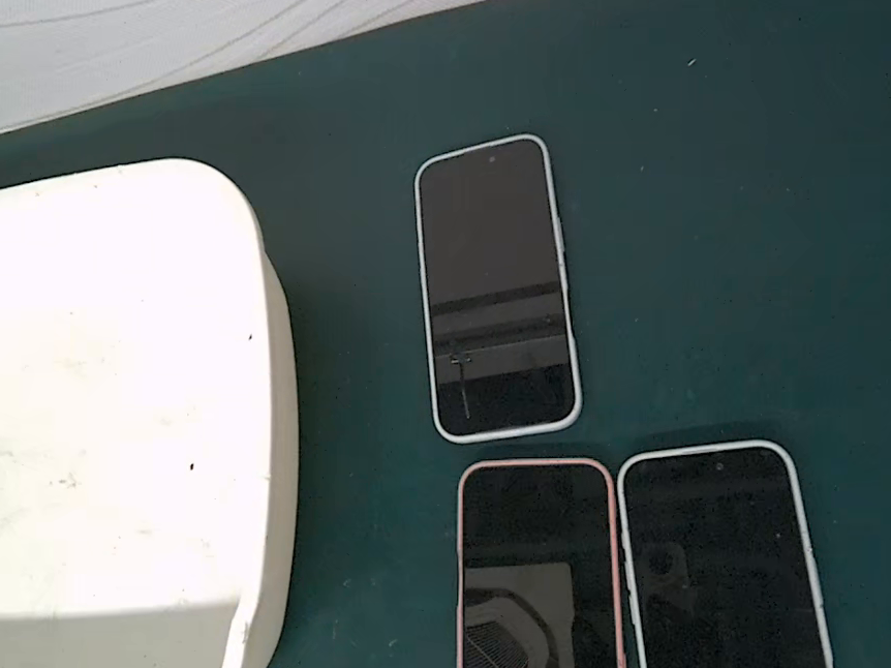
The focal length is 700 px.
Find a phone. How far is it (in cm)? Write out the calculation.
Position in the image: (491, 234)
Endpoints: (475, 146), (510, 435)
Size in pixels = sqrt((510 - 475)^2 + (435 - 146)^2) = 291 px
True size: about 15.9 cm
Distance from the camera = focal length * true size / size in pixels = 700 * 15.9 / 291 = 38.2 cm
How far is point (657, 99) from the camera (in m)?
0.38
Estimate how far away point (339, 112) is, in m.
0.45
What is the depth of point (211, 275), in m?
0.41
